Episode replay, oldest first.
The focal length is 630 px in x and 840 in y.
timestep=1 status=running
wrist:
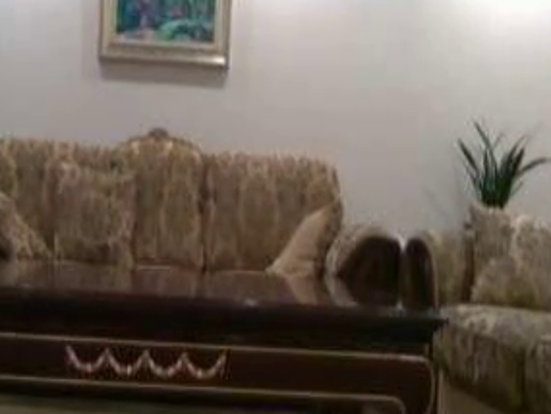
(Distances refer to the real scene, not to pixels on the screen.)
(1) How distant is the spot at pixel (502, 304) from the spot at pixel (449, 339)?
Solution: 0.23 metres
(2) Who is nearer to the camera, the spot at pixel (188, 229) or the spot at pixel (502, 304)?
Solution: The spot at pixel (502, 304)
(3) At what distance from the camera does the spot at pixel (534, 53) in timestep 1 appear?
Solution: 4.14 metres
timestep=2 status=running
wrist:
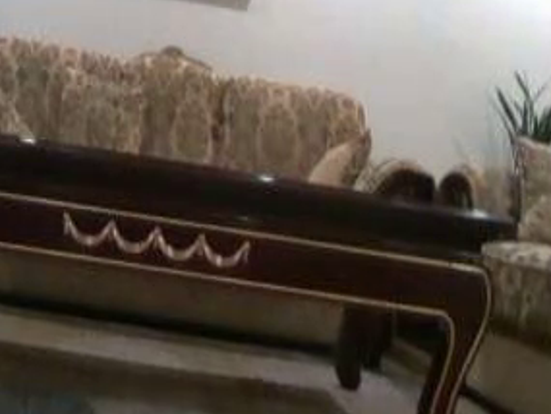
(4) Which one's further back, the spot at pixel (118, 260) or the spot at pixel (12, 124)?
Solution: The spot at pixel (12, 124)
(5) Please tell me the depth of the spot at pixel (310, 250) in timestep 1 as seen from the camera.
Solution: 3.14 metres
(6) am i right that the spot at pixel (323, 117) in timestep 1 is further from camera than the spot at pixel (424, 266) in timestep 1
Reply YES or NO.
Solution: YES
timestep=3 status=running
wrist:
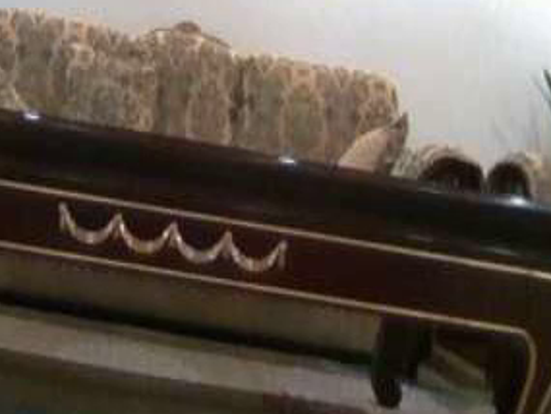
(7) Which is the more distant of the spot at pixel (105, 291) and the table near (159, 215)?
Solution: The spot at pixel (105, 291)
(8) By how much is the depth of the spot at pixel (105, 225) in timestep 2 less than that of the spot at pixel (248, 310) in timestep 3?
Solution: 0.89 metres
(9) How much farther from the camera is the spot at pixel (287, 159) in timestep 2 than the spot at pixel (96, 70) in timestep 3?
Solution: 0.47 metres
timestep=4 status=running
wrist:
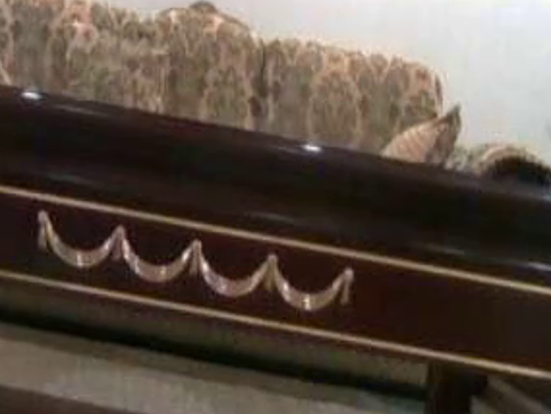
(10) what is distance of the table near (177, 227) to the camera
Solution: 0.88 metres
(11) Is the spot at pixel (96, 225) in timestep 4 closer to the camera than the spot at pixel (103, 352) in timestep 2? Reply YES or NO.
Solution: YES
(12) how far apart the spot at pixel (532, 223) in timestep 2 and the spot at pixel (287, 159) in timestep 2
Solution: 1.17 metres
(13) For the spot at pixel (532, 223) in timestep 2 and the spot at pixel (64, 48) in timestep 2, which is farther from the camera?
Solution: The spot at pixel (64, 48) in timestep 2
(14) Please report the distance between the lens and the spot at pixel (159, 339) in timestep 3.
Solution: 2.19 metres
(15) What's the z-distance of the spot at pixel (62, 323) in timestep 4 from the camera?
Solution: 1.91 metres
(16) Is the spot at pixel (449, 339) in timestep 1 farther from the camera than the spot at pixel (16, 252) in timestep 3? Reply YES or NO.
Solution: YES
